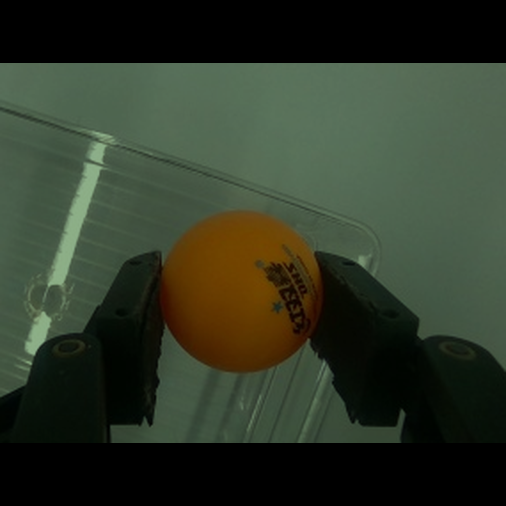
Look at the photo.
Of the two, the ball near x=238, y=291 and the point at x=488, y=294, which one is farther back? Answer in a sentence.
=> The farther one is the point at x=488, y=294.
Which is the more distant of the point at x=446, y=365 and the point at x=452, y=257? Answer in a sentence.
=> The point at x=452, y=257 lies farther out.
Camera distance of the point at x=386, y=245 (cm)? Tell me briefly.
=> About 21.1 cm from the camera.
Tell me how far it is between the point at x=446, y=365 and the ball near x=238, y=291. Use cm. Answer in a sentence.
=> That's roughly 3.6 cm.
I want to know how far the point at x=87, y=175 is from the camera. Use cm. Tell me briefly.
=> 19.5 cm, roughly.
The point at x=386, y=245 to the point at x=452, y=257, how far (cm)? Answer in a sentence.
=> I get 3.5 cm.
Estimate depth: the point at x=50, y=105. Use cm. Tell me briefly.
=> 19.2 cm from the camera.
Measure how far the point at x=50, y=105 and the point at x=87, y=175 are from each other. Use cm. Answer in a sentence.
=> My estimate is 4.2 cm.
